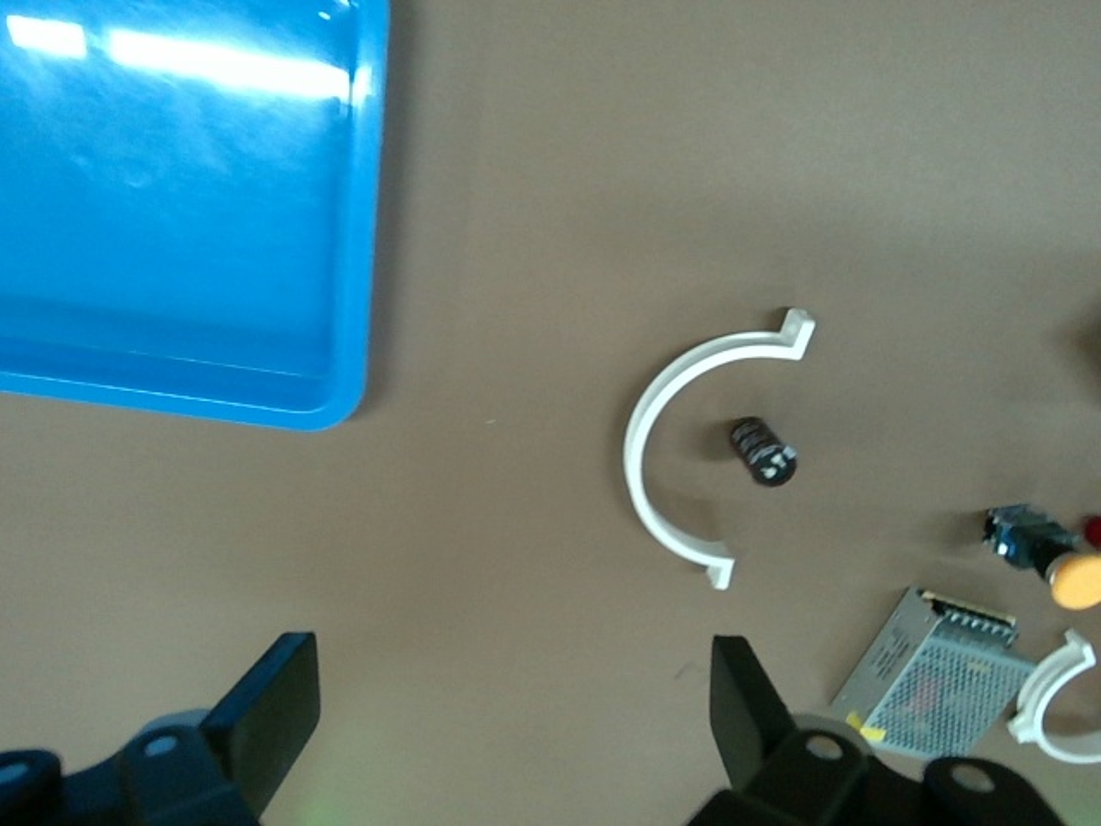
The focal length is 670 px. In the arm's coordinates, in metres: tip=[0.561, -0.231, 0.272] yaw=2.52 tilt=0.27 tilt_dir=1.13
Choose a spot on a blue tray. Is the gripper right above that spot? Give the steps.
Blue tray: at (193, 141)
Where the gripper would land: (515, 366)
Offset right in the picture ≈ -0.173 m
Offset up in the picture ≈ 0.135 m
Picture right, in the arm's axes = (cos(yaw), sin(yaw)) = (cos(2.52), sin(2.52)) = (-0.813, 0.582)
Picture up, in the arm's axes = (-sin(yaw), cos(yaw)) = (-0.582, -0.813)
Move = offset right · picture right + offset up · picture up = -0.173 · (-0.813, 0.582) + 0.135 · (-0.582, -0.813) = (0.062, -0.210) m
Target = tip + move = (0.561, -0.231) + (0.062, -0.210) = (0.623, -0.441) m
Length of the move = √(0.062² + (-0.210)²) = 0.219 m
Lined up (within 0.02 m)? 0.219 ≥ 0.02, so no
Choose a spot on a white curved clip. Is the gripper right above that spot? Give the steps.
White curved clip: at (785, 345)
Where the gripper would land: (515, 366)
Offset right in the picture ≈ 0.165 m
Offset up in the picture ≈ 0.014 m
Picture right, in the arm's axes = (cos(yaw), sin(yaw)) = (cos(2.52), sin(2.52)) = (-0.813, 0.582)
Picture up, in the arm's axes = (-sin(yaw), cos(yaw)) = (-0.582, -0.813)
Move = offset right · picture right + offset up · picture up = 0.165 · (-0.813, 0.582) + 0.014 · (-0.582, -0.813) = (-0.142, 0.085) m
Target = tip + move = (0.561, -0.231) + (-0.142, 0.085) = (0.419, -0.146) m
Length of the move = √((-0.142)² + 0.085²) = 0.165 m
Lined up (within 0.02 m)? 0.165 ≥ 0.02, so no
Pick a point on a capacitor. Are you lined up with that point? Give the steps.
Capacitor: at (769, 460)
Where the gripper would land: (515, 366)
Offset right in the picture ≈ 0.153 m
Offset up in the picture ≈ -0.053 m
Picture right, in the arm's axes = (cos(yaw), sin(yaw)) = (cos(2.52), sin(2.52)) = (-0.813, 0.582)
Picture up, in the arm's axes = (-sin(yaw), cos(yaw)) = (-0.582, -0.813)
Move = offset right · picture right + offset up · picture up = 0.153 · (-0.813, 0.582) + (-0.053) · (-0.582, -0.813) = (-0.094, 0.132) m
Target = tip + move = (0.561, -0.231) + (-0.094, 0.132) = (0.467, -0.099) m
Length of the move = √((-0.094)² + 0.132²) = 0.162 m
Lined up (within 0.02 m)? 0.162 ≥ 0.02, so no
